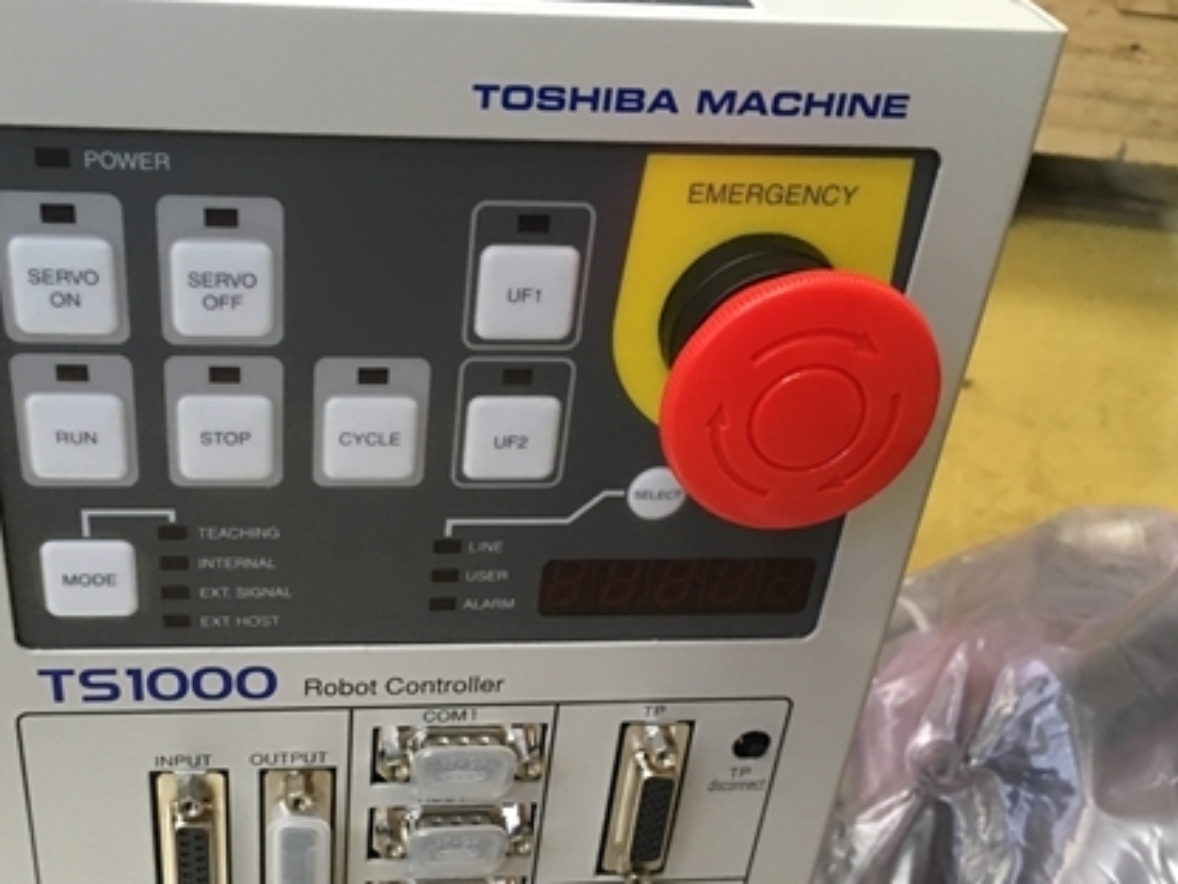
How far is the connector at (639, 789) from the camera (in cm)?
30.1
